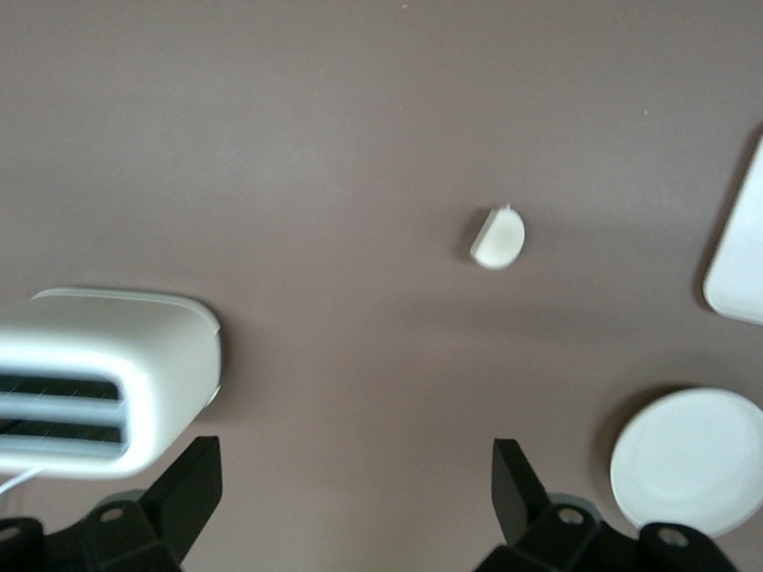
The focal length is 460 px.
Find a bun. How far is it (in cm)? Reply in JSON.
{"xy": [497, 237], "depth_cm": 47.9}
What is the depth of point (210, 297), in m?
0.531
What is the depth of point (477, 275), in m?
0.525
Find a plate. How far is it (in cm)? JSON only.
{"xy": [689, 461], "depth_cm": 56.9}
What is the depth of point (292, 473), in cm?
57.8
